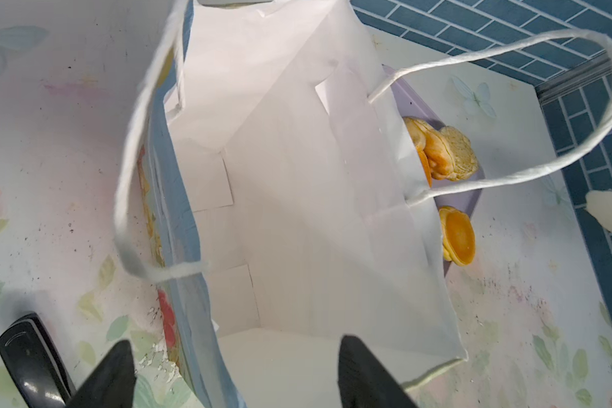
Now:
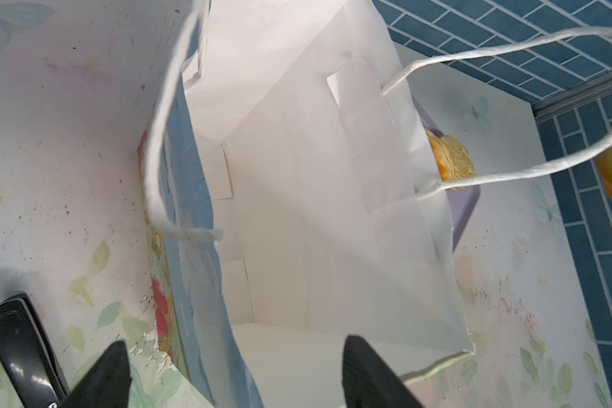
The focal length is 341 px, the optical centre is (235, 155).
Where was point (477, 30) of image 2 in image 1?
[474, 16]
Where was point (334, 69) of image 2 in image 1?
[322, 77]
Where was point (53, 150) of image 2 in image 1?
[54, 170]
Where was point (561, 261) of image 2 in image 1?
[571, 245]
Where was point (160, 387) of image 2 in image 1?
[171, 396]
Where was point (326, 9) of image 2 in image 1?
[310, 20]
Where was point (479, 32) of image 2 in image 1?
[476, 18]
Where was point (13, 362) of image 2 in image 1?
[26, 381]
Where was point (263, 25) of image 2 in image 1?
[247, 41]
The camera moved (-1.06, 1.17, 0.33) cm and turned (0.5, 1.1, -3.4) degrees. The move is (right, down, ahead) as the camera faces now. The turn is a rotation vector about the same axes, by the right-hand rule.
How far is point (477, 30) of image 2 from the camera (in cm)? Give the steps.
In image 1: (474, 16)
Lens distortion: small, but non-square pixels can throw off triangulation
Depth ≈ 66.3 cm
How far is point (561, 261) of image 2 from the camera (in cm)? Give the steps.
In image 1: (571, 245)
Lens distortion: small, but non-square pixels can throw off triangulation
Depth ≈ 66.1 cm
